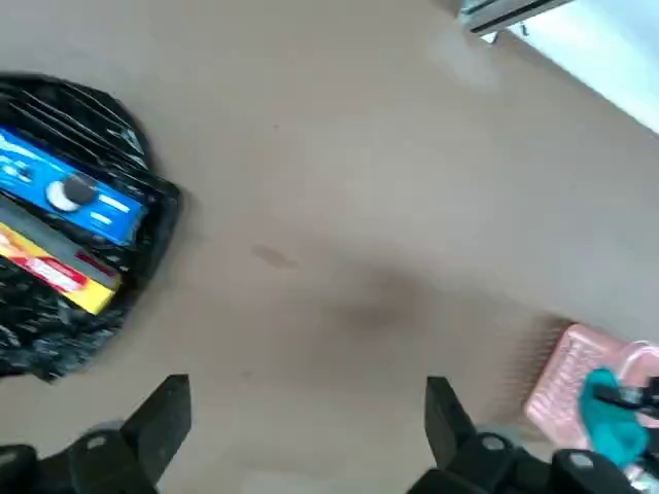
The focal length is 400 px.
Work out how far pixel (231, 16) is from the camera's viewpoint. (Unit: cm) 53 cm
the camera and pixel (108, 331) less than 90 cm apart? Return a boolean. true
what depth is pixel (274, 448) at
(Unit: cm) 71 cm
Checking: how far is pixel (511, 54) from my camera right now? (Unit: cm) 66 cm
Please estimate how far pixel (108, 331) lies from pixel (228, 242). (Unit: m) 0.20 m
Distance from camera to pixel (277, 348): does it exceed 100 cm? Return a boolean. false
